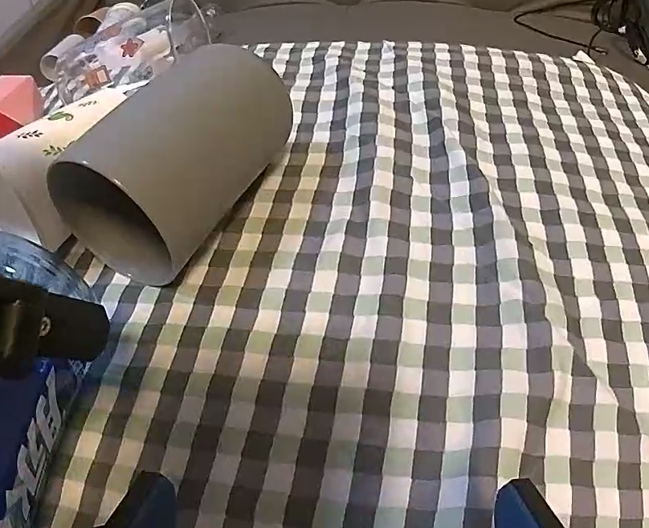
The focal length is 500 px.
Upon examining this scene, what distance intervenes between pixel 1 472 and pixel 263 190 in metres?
0.17

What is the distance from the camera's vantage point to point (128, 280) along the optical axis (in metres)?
0.21

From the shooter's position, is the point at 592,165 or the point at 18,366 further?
the point at 592,165

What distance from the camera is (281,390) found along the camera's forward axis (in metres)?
0.17

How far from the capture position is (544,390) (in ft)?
0.50

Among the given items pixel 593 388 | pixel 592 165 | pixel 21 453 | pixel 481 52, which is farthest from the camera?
pixel 481 52

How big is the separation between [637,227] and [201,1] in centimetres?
106.0

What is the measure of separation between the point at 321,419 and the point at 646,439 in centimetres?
11.7

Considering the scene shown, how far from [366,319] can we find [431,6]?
0.91 metres

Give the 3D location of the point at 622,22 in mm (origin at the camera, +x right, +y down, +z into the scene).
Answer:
(585, -520, 786)

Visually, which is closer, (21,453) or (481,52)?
(21,453)

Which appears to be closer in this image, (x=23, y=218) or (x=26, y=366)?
(x=26, y=366)

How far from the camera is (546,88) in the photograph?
0.942ft

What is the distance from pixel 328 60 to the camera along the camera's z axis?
1.044 feet

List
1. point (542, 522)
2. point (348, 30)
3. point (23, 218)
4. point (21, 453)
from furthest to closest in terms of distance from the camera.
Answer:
point (348, 30) > point (23, 218) > point (21, 453) > point (542, 522)

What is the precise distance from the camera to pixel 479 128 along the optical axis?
0.845ft

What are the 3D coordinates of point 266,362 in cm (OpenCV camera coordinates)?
(-2.1, 3.5, 17.6)

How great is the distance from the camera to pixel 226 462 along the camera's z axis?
152mm

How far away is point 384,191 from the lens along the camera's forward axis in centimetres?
22.8

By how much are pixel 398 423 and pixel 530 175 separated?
0.477 feet

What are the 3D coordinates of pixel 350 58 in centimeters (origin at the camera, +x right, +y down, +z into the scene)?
(1.7, -14.2, 31.9)

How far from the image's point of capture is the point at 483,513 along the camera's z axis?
127 mm

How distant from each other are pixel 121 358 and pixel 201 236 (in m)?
0.06
